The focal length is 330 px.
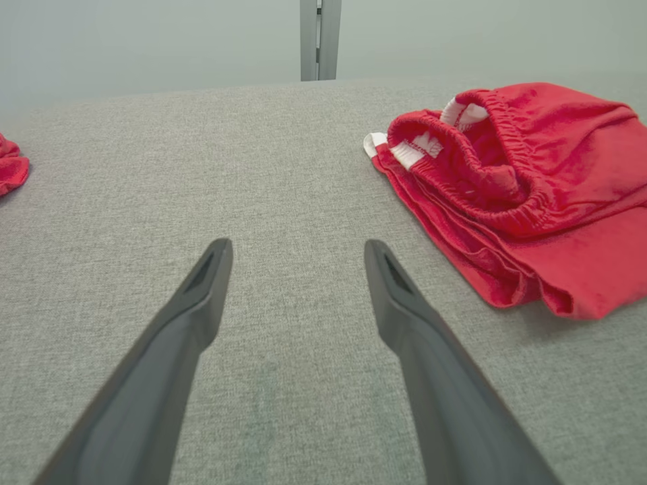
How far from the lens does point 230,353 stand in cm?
14.8

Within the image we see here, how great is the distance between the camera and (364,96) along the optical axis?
34.1cm

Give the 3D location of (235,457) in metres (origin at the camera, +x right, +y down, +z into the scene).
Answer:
(-0.034, 0.084, 0.125)

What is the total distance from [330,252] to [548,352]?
11.3cm

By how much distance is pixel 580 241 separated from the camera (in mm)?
180

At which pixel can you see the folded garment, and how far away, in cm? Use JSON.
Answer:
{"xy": [564, 202], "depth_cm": 17.8}

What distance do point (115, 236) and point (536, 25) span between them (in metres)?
0.90

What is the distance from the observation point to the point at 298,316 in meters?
0.16

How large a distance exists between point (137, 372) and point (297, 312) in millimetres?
107

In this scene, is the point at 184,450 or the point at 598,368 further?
the point at 598,368

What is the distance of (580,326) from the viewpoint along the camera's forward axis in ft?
0.56

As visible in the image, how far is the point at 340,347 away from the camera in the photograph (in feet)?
0.51

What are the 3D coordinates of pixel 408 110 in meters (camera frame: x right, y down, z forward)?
(0.079, -0.124, 0.313)

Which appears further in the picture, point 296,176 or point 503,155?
point 296,176

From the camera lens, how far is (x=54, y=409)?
0.12m

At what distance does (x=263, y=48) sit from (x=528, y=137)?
56.0 cm

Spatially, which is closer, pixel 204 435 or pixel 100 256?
pixel 204 435

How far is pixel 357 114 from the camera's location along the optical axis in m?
0.30
